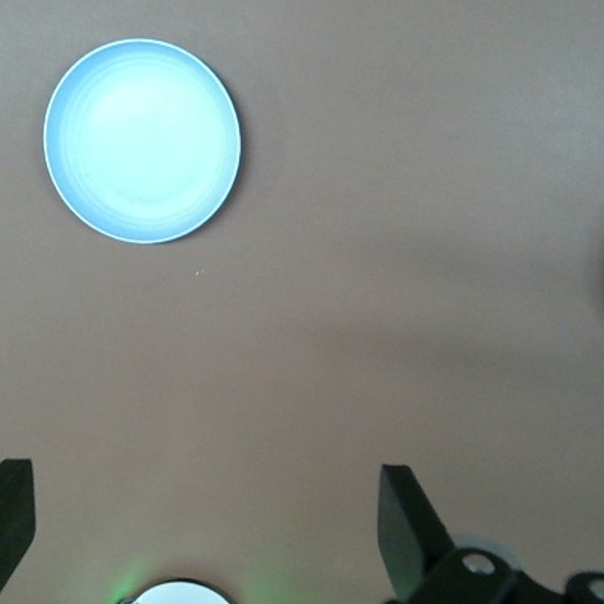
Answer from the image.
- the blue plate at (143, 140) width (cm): 20.0
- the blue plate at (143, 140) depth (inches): 23.7
